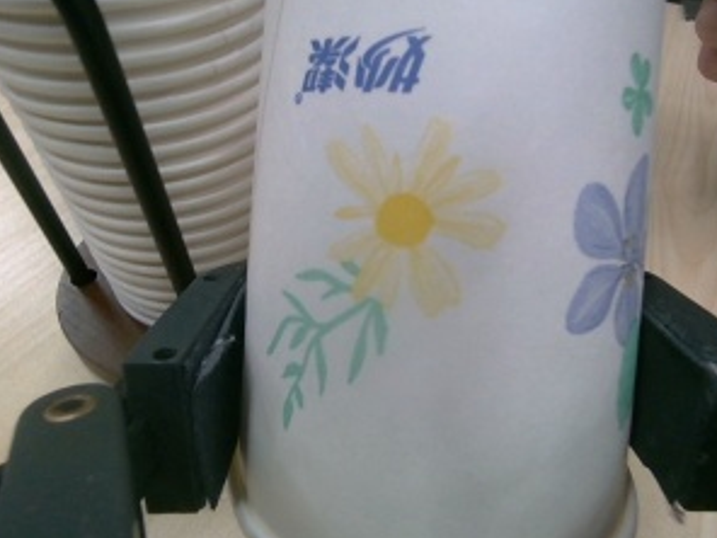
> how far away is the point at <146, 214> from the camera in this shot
That's 0.119 m.
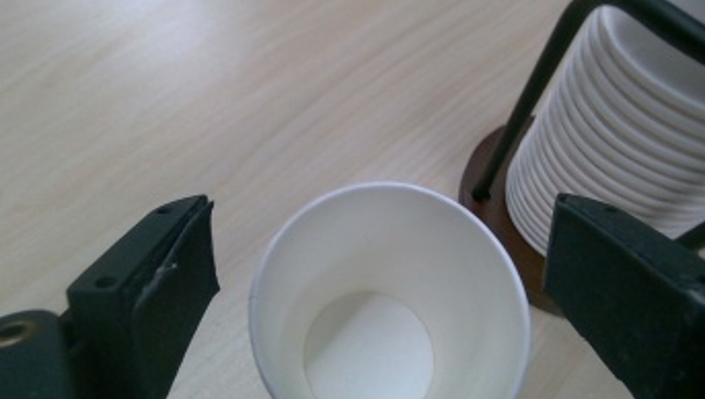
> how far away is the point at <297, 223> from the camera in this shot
That's 0.128 m.
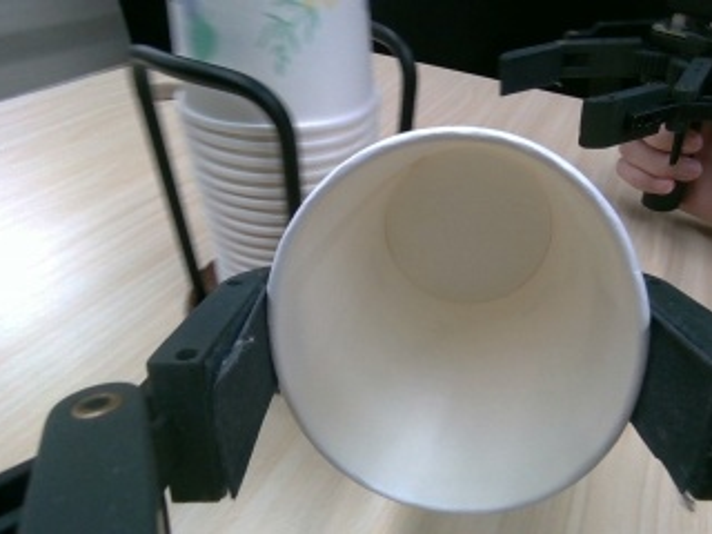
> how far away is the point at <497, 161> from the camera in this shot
That's 0.109 m.
